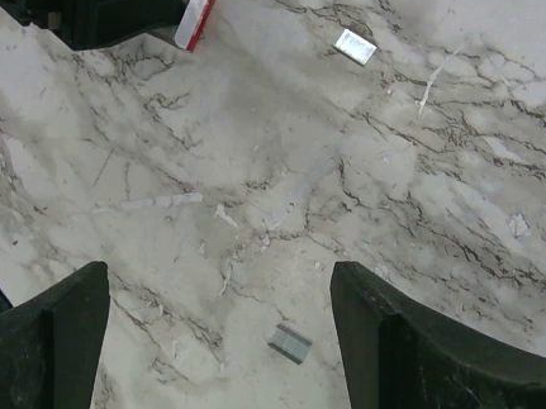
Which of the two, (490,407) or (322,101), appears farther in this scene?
(322,101)

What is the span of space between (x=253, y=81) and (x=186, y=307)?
14.4 centimetres

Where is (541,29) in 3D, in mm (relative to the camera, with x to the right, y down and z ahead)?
(124, -81, 238)

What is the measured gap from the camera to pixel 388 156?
26.4cm

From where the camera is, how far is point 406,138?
26.1cm

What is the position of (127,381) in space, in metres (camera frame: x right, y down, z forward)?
(-0.098, 0.119, 0.328)

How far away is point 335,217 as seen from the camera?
27.5 cm

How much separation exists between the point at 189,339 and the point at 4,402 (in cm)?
23.8

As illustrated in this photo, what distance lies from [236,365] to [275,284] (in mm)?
56

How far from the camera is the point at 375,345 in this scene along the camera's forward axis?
0.345 ft

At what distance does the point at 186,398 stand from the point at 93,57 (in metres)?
0.239

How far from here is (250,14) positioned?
0.296m

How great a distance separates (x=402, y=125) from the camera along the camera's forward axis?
0.262 metres

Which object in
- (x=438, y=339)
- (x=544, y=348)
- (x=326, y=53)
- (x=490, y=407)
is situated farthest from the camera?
(x=326, y=53)

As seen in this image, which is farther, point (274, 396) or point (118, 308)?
point (118, 308)

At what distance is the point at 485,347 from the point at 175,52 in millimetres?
279

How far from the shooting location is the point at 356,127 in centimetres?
27.1

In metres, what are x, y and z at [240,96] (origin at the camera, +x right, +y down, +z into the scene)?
(-0.020, -0.064, 0.298)

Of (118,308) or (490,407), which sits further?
(118,308)

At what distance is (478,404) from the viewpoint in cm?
6.2

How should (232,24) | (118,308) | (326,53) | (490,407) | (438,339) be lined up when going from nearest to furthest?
(490,407)
(438,339)
(326,53)
(232,24)
(118,308)

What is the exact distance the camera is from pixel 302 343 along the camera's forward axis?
28.1cm

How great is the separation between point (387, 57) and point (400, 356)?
0.206 meters
